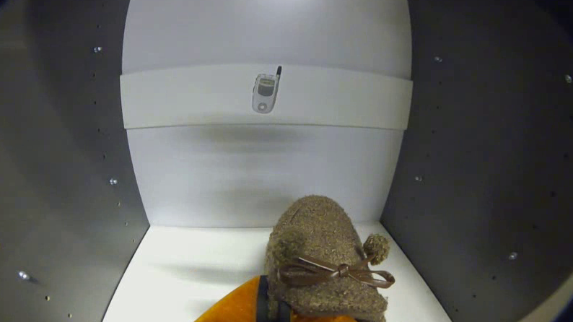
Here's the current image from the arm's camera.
| estimated depth of point column 116, row 50 (cm) | 17.8 |
| point column 424, row 110 camera range (cm) | 22.9 |
| 3D distance between point column 403, row 230 and point column 408, row 68 (cm) | 22.8 |
| point column 182, row 52 camera depth (cm) | 20.2 |
| point column 403, row 230 depth (cm) | 26.3 |
| estimated 3D distance, point column 374, row 12 to point column 116, row 50 (cm) | 29.0 |
| point column 408, row 68 depth (from camera) (cm) | 23.8 |
